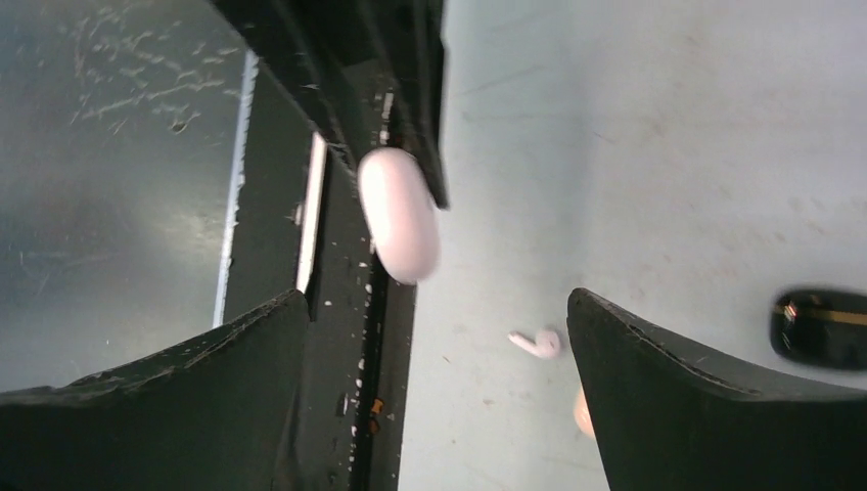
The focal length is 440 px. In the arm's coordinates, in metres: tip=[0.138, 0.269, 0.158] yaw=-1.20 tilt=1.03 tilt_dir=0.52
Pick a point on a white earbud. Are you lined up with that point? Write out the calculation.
White earbud: pixel (543, 348)
Spot straight below the gripper: (492, 300)
Offset right in the picture ≈ 0.032 m
Offset up in the picture ≈ -0.032 m
Picture right, in the arm's axes = (cos(yaw), sin(yaw)) = (cos(-1.20), sin(-1.20)) = (0.362, -0.932)
Picture up, in the arm's axes = (-sin(yaw), cos(yaw)) = (0.932, 0.362)
Move = offset right * picture right + offset up * picture up = 0.032 * (0.362, -0.932) + (-0.032) * (0.932, 0.362) = (-0.018, -0.041) m
New position = tip + move = (0.138, 0.269) + (-0.018, -0.041) = (0.120, 0.228) m
Distance to move = sqrt((-0.018)^2 + (-0.041)^2) = 0.045 m
Lined up (within 0.02 m)? 0.045 >= 0.02, so no
